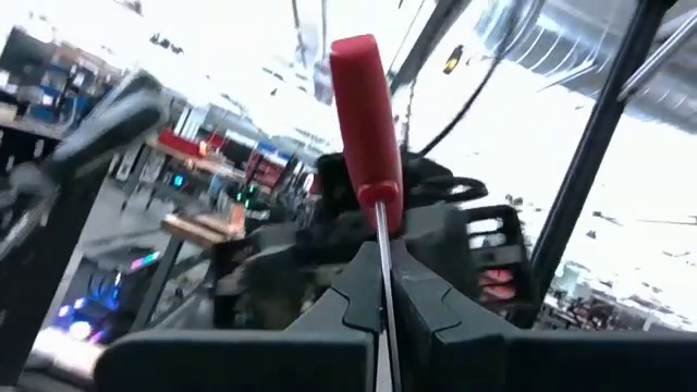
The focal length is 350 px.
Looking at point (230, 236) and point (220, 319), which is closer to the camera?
point (220, 319)

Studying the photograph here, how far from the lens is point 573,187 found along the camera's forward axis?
0.590m

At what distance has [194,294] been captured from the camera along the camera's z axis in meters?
2.738

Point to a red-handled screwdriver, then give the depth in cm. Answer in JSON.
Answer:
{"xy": [365, 120], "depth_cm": 10.2}

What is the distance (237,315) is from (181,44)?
531.5 cm

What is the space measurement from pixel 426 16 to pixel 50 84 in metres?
3.903

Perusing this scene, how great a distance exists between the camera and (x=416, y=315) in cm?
6.7

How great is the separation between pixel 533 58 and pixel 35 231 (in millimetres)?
3062

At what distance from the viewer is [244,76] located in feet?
15.818

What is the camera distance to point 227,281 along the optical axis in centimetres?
21.2

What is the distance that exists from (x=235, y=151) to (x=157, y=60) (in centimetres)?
155.1

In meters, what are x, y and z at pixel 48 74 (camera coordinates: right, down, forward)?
(-3.111, -1.281, 3.593)

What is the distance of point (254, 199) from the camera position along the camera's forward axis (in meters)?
2.113

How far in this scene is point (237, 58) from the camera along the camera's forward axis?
4751 millimetres

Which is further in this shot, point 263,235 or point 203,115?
point 203,115

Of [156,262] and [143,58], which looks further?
[143,58]

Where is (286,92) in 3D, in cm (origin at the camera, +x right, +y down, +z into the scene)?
(-87.3, -146.4, 482.3)

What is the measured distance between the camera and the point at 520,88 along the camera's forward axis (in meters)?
3.268
